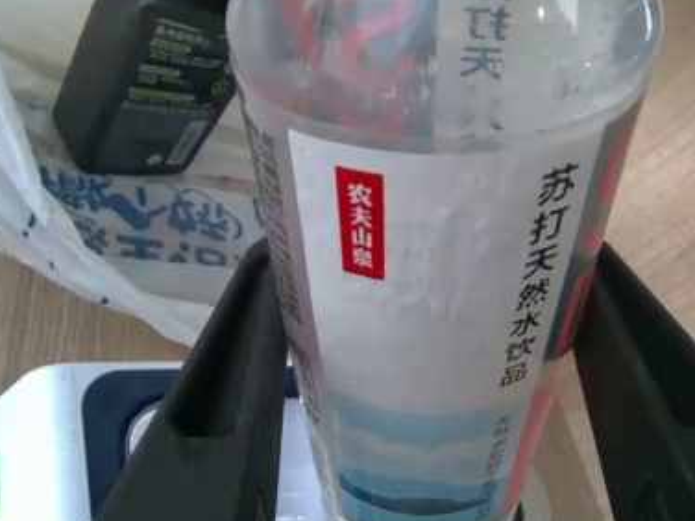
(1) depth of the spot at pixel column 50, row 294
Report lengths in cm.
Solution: about 24.8cm
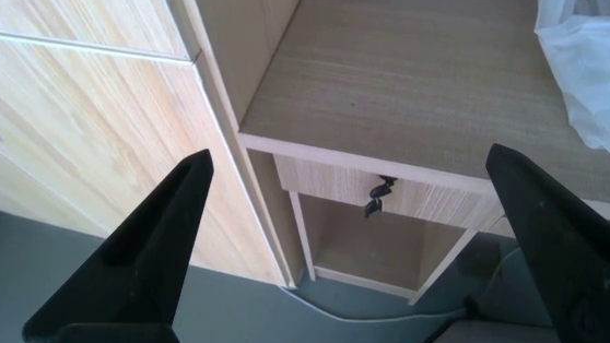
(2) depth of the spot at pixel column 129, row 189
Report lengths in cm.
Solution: about 60.2cm
